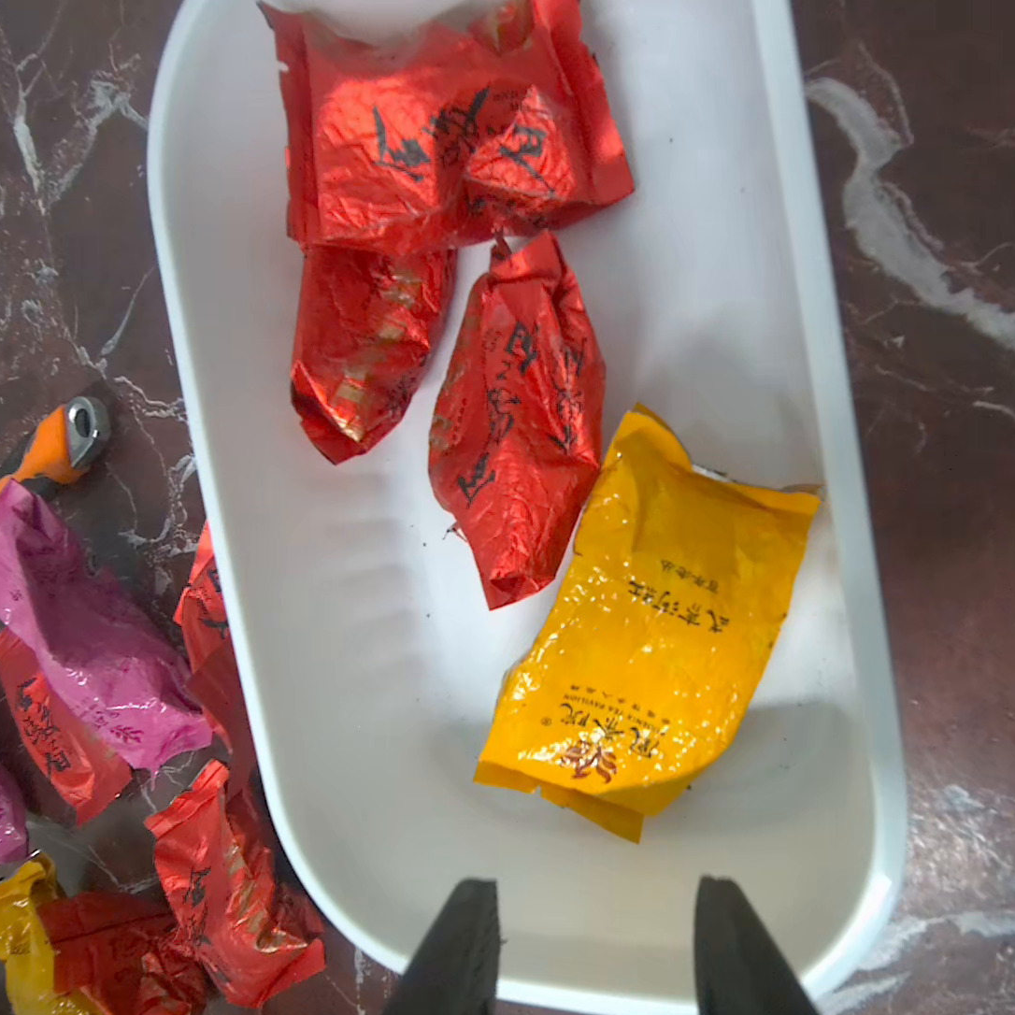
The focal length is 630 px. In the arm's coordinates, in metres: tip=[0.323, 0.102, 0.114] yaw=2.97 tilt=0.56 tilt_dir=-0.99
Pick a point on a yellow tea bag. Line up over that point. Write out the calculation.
Yellow tea bag: at (622, 703)
Going straight down, the gripper lands at: (714, 735)
Error right in the picture: about -0.023 m
Error up in the picture: about 0.008 m
Picture right, in the arm's axes = (cos(yaw), sin(yaw)) = (cos(2.97), sin(2.97)) = (-0.985, 0.171)
Picture up, in the arm's axes = (-sin(yaw), cos(yaw)) = (-0.171, -0.985)
Move = error right * picture right + error up * picture up = -0.023 * (-0.985, 0.171) + 0.008 * (-0.171, -0.985) = (0.021, -0.012) m
Goal = tip + move = (0.323, 0.102) + (0.021, -0.012) = (0.344, 0.090) m
Distance to move = sqrt(0.021^2 + (-0.012)^2) = 0.024 m
Lined up already (within 0.02 m)? 0.024 >= 0.02, so no
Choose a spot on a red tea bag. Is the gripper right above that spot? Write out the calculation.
Red tea bag: at (517, 414)
Going straight down, the gripper lands at: (714, 735)
Error right in the picture: about -0.048 m
Error up in the picture: about 0.079 m
Picture right, in the arm's axes = (cos(yaw), sin(yaw)) = (cos(2.97), sin(2.97)) = (-0.985, 0.171)
Picture up, in the arm's axes = (-sin(yaw), cos(yaw)) = (-0.171, -0.985)
Move = error right * picture right + error up * picture up = -0.048 * (-0.985, 0.171) + 0.079 * (-0.171, -0.985) = (0.034, -0.086) m
Goal = tip + move = (0.323, 0.102) + (0.034, -0.086) = (0.357, 0.016) m
Distance to move = sqrt(0.034^2 + (-0.086)^2) = 0.092 m
Lined up (within 0.02 m)? 0.092 >= 0.02, so no
